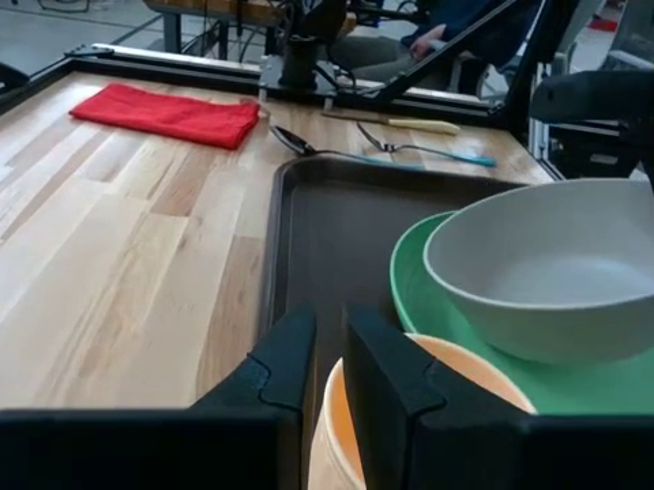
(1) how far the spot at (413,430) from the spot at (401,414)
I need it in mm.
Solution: 4mm
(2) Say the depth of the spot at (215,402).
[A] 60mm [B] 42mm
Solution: A
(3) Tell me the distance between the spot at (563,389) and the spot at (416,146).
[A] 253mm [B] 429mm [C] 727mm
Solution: B
